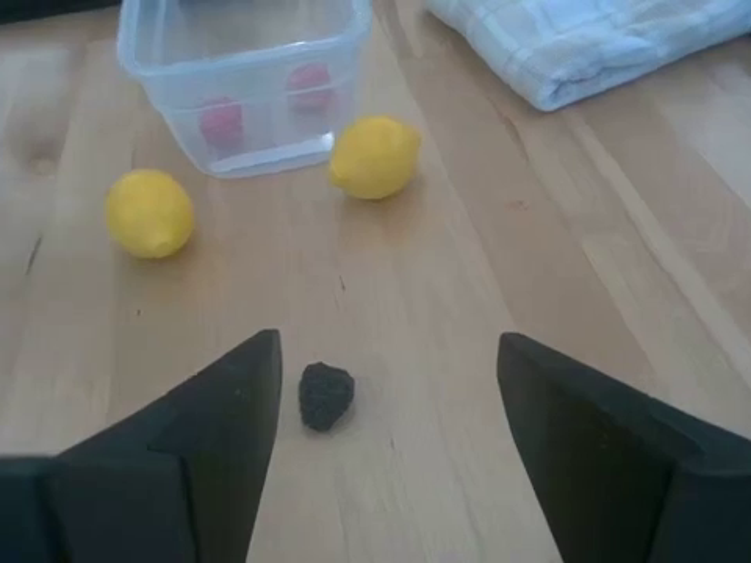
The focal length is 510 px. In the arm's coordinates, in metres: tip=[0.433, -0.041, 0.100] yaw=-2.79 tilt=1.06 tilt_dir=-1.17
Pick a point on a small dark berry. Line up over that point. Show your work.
Small dark berry: at (324, 385)
Where the gripper would land: (403, 512)
Offset right in the image ~ -0.029 m
Offset up in the image ~ 0.046 m
Image right, in the arm's axes = (cos(yaw), sin(yaw)) = (cos(-2.79), sin(-2.79)) = (-0.939, -0.344)
Image up, in the arm's axes = (-sin(yaw), cos(yaw)) = (0.344, -0.939)
Move = offset right * image right + offset up * image up = -0.029 * (-0.939, -0.344) + 0.046 * (0.344, -0.939) = (0.043, -0.033) m
Goal = tip + move = (0.433, -0.041) + (0.043, -0.033) = (0.476, -0.074) m
Distance to move = sqrt(0.043**2 + (-0.033)**2) = 0.054 m
Lined up before moving (within 0.02 m)? 0.054 >= 0.02, so no
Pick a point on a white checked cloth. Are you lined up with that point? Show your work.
White checked cloth: at (564, 47)
Where the gripper would land: (403, 512)
Offset right in the image ~ 0.111 m
Offset up in the image ~ 0.242 m
Image right, in the arm's axes = (cos(yaw), sin(yaw)) = (cos(-2.79), sin(-2.79)) = (-0.939, -0.344)
Image up, in the arm's axes = (-sin(yaw), cos(yaw)) = (0.344, -0.939)
Move = offset right * image right + offset up * image up = 0.111 * (-0.939, -0.344) + 0.242 * (0.344, -0.939) = (-0.021, -0.265) m
Goal = tip + move = (0.433, -0.041) + (-0.021, -0.265) = (0.412, -0.306) m
Distance to move = sqrt((-0.021)**2 + (-0.265)**2) = 0.266 m
Lined up (within 0.02 m)? 0.266 >= 0.02, so no
